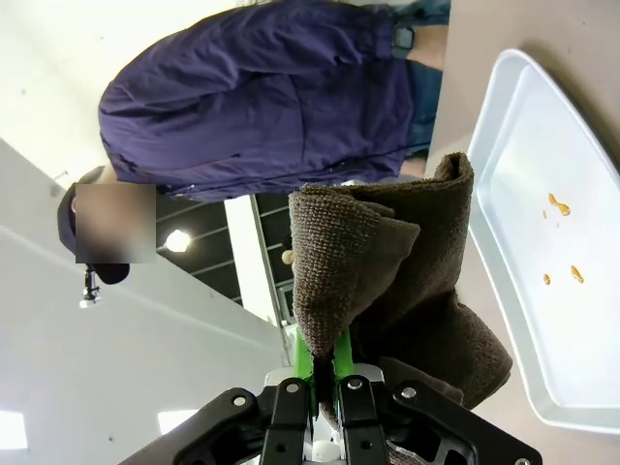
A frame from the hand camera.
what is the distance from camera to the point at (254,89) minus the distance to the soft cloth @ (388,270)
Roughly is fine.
Approximately 487 mm.
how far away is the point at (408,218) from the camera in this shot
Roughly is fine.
Approximately 129 mm.
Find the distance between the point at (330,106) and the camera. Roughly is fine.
Approximately 627 mm.
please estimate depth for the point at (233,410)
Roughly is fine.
Approximately 93 mm.
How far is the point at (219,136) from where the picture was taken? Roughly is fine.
Approximately 645 mm.
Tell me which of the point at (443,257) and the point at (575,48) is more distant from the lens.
The point at (575,48).
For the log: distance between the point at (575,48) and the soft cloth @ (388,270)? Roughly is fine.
Approximately 264 mm.
